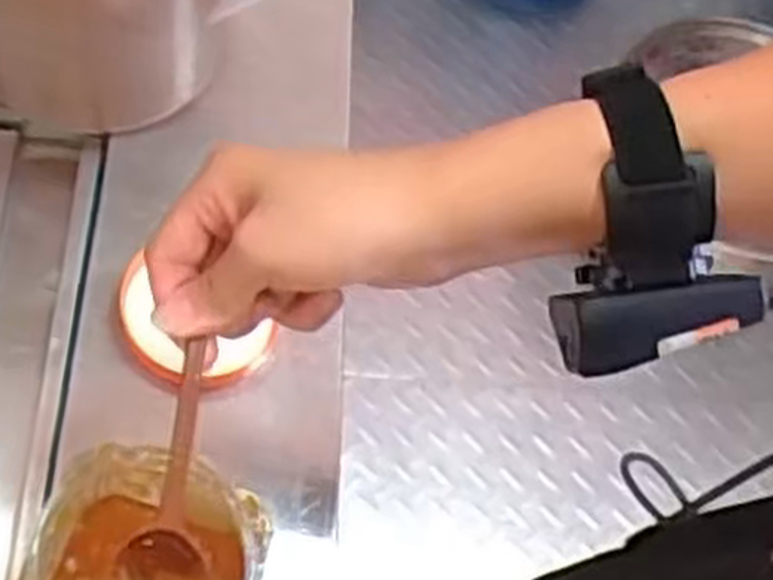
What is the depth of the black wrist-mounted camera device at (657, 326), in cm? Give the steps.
Edges: (556, 341), (764, 295)
True size ≈ 7.6 cm
Size in pixels = sqrt((764 - 556)^2 + (341 - 295)^2) = 213 px
Focal length ≈ 1130 px
Depth = focal length * true size / size in pixels = 1130 * 7.6 / 213 = 40.3 cm
